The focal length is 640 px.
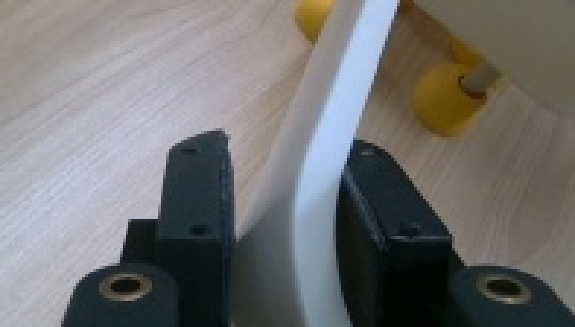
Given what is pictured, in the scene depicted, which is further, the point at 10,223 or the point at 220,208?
the point at 10,223

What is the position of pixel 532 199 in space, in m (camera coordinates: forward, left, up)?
(0.365, -0.133, -0.020)

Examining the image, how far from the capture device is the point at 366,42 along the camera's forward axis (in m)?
0.104

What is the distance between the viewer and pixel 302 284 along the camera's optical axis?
8.0cm

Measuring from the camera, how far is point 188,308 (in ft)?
0.253

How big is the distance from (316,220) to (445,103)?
27.4cm

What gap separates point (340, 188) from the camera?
9.2cm

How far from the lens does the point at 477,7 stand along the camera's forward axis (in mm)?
275

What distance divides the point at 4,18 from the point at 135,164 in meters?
0.094

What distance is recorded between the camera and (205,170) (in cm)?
9.3

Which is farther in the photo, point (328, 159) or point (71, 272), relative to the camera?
point (71, 272)

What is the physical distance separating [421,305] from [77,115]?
22.5 cm

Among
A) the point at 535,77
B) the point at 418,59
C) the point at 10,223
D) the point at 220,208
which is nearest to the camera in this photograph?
the point at 220,208

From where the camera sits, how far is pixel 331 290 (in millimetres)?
81

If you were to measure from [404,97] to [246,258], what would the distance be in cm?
28.6

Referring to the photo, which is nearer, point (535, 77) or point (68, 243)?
point (68, 243)

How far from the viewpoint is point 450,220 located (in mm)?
333

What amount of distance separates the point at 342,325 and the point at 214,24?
273 millimetres

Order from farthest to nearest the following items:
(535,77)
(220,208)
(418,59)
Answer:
(418,59)
(535,77)
(220,208)

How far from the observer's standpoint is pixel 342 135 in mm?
95

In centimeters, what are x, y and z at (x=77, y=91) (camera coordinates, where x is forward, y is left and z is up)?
(27.8, 9.6, 3.2)

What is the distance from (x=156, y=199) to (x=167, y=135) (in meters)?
0.034

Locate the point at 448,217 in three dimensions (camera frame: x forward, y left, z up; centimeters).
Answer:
(33.4, -8.0, -2.7)
